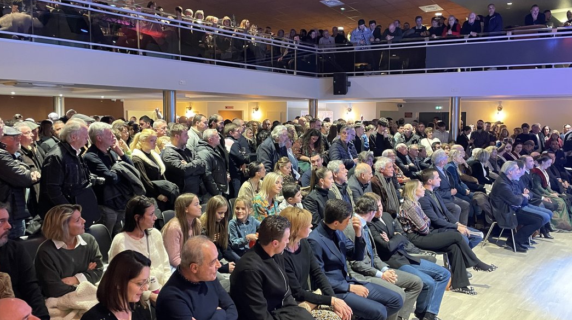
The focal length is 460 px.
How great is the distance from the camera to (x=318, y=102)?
1553 cm

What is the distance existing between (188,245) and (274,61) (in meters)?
9.37

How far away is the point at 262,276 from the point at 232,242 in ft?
3.48

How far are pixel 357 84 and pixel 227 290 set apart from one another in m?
10.1

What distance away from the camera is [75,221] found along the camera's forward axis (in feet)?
9.88

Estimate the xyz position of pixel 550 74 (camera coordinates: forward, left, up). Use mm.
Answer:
(10625, -6012, 1954)

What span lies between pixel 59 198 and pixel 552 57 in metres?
10.7

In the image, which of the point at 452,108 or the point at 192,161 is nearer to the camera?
the point at 192,161

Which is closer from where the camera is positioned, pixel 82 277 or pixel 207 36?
pixel 82 277

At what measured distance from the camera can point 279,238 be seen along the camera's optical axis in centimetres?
310

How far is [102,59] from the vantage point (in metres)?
7.84

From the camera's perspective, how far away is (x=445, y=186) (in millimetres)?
6818

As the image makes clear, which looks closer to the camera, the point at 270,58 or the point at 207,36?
the point at 207,36

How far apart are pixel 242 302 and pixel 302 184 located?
323 centimetres

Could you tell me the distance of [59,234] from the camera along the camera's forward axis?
2980 mm

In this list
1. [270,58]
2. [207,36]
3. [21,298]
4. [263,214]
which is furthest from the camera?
[270,58]

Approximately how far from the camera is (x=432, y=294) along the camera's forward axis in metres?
4.34

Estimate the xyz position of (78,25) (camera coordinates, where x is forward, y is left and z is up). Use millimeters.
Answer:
(7481, 3370, 2185)

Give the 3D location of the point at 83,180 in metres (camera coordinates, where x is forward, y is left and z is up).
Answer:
(3.83, 1.68, -0.17)

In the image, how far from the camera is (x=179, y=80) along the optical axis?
9.19 metres

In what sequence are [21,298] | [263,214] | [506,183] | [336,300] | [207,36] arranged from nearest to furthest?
[21,298] < [336,300] < [263,214] < [506,183] < [207,36]

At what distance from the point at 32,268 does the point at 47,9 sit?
18.5 ft

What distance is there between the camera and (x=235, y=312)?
2.89 m
